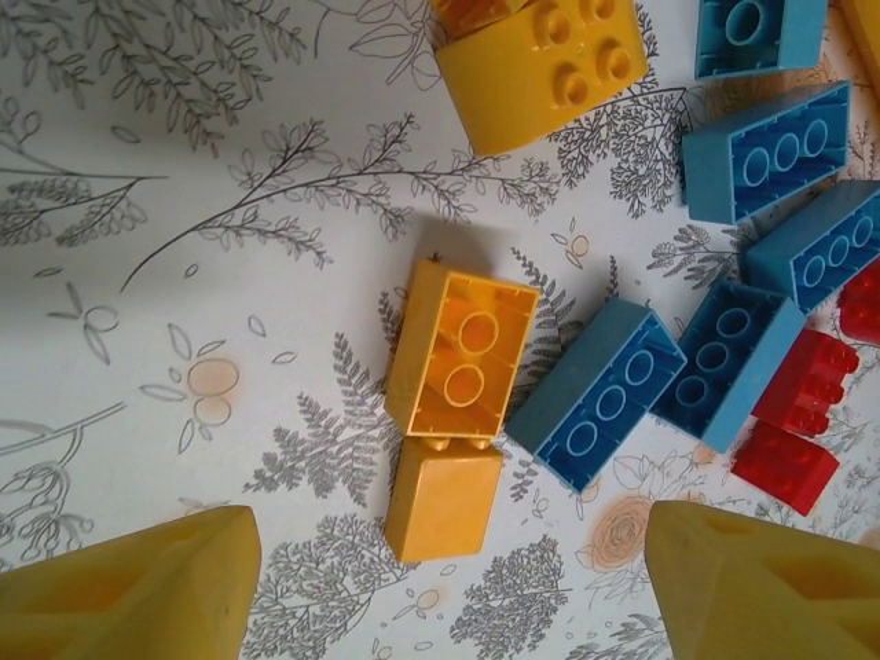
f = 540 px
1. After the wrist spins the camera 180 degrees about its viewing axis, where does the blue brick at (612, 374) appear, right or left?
Left
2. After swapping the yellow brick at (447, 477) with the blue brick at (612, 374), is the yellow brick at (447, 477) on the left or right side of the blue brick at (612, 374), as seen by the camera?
Right
